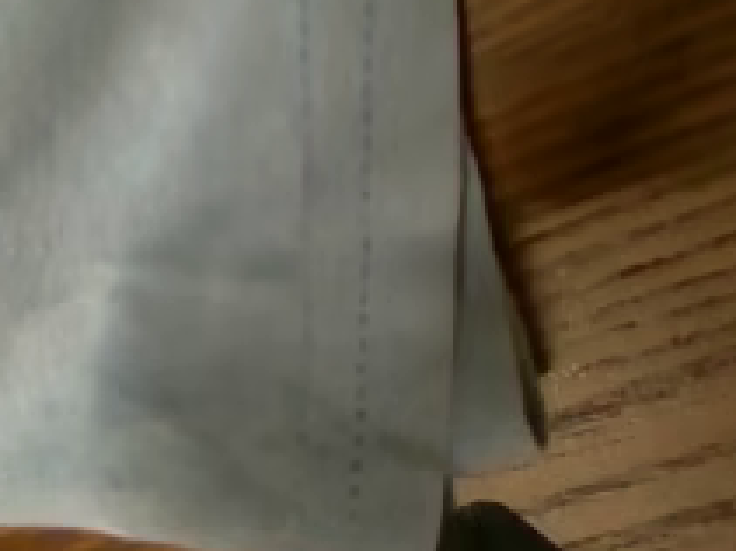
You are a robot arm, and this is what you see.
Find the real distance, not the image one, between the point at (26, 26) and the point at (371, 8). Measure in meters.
~0.038 meters.
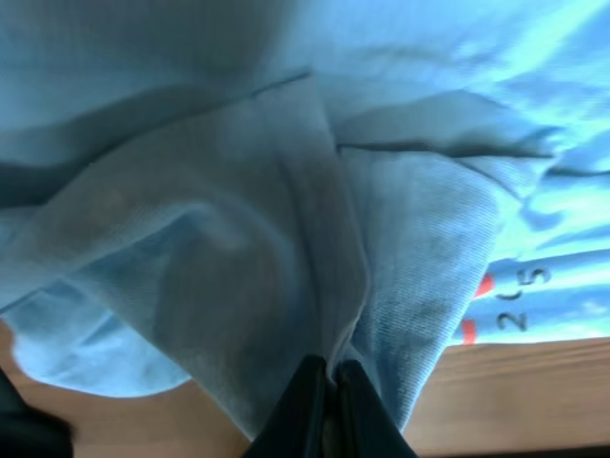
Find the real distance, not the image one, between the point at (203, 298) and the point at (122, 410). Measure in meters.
~0.186 meters.
